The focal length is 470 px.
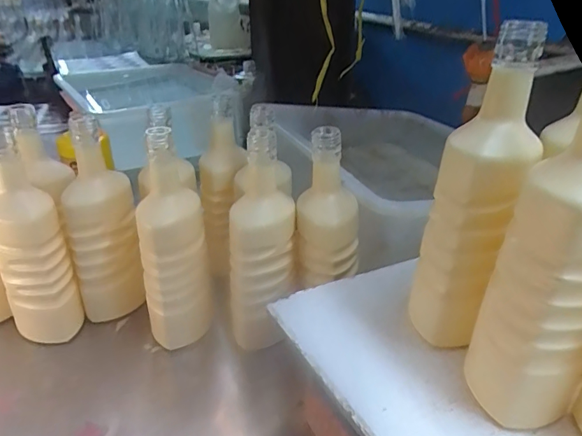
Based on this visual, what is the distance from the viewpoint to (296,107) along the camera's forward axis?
83.0 cm

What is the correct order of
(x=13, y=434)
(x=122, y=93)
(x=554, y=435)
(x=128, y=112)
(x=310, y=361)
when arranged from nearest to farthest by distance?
(x=554, y=435) → (x=310, y=361) → (x=13, y=434) → (x=128, y=112) → (x=122, y=93)

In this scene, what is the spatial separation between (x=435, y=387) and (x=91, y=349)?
401 millimetres

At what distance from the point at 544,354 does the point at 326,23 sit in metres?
0.611

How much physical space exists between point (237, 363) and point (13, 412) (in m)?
0.233

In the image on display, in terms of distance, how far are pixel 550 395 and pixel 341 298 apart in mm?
208

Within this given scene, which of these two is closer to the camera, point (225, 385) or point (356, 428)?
point (356, 428)

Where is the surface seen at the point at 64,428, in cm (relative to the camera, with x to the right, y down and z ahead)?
(-22.6, 21.0, 45.7)

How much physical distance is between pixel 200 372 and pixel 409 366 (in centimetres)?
24.4

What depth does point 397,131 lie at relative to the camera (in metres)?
0.961

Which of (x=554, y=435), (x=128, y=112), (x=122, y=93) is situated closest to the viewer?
(x=554, y=435)

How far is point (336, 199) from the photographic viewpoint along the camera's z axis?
1.605 ft

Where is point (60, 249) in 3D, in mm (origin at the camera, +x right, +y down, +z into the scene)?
(-262, 36, 527)

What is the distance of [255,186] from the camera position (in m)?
0.533

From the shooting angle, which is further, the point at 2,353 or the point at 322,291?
the point at 2,353

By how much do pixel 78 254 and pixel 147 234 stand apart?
123 millimetres

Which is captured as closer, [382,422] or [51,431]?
[382,422]

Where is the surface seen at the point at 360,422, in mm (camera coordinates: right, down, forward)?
(49, 146, 329)

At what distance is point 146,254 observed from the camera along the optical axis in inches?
19.26

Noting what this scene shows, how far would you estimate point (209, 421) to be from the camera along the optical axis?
1.526 ft

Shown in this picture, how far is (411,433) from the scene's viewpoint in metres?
0.321

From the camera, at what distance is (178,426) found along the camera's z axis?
1.511ft

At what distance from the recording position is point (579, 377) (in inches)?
12.66
